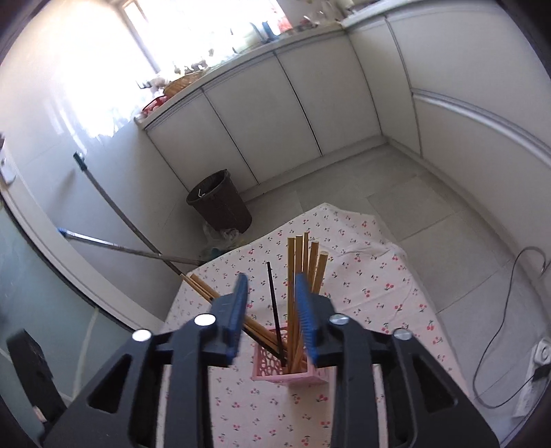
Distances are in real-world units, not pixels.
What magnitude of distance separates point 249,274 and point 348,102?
3.315 feet

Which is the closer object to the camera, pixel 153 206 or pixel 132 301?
pixel 132 301

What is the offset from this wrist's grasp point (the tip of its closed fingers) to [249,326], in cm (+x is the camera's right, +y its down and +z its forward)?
(-3.0, 8.9, 12.0)

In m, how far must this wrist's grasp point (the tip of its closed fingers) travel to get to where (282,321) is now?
0.276

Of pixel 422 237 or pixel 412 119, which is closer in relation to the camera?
pixel 422 237

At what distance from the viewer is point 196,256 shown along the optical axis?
1.047 m

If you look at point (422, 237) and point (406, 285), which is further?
point (422, 237)

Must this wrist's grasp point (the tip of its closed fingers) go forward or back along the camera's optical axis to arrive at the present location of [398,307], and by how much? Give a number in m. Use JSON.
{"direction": "forward", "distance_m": 0.154}

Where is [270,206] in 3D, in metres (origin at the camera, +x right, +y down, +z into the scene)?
(-0.006, -0.120, 1.179)

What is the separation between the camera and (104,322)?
366mm

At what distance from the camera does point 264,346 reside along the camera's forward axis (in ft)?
0.820

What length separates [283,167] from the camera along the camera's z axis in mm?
1176

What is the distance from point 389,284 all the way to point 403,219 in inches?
19.79

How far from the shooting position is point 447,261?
0.498 m

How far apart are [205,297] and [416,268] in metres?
0.618

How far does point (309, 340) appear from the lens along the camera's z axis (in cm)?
7.6

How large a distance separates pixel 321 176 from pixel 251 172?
0.399 meters

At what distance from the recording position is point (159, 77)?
3.735 feet

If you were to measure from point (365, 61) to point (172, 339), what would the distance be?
119.6cm

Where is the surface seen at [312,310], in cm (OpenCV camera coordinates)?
(1.8, 3.7, 8.9)

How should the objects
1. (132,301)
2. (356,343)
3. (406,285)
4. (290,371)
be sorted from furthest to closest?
(132,301) → (406,285) → (290,371) → (356,343)

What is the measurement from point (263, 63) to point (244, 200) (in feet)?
2.637

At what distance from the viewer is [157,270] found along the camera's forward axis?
0.761m

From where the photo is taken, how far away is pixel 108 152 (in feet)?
2.184

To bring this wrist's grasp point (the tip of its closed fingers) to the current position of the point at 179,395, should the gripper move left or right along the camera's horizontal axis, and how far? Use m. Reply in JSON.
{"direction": "left", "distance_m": 0.027}

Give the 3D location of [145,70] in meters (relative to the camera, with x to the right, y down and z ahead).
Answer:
(-0.958, -1.195, 1.060)

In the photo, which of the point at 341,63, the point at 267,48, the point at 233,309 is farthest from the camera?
the point at 341,63
